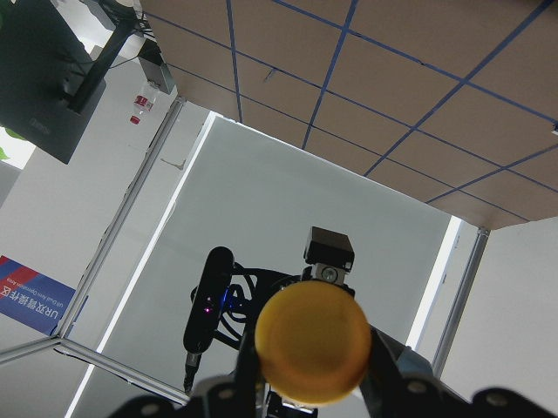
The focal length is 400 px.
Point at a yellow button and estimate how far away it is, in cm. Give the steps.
Position in the image: (312, 328)
Endpoints: (259, 357), (368, 329)
Size in pixels = √((368 − 259)² + (357 − 329)²) = 113 px
Real size ≈ 4.0 cm
Depth = focal length × real size / size in pixels = 400 × 4.0 / 113 = 14.2 cm
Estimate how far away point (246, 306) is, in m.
0.328
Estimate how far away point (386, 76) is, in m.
0.825
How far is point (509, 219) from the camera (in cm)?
128.5
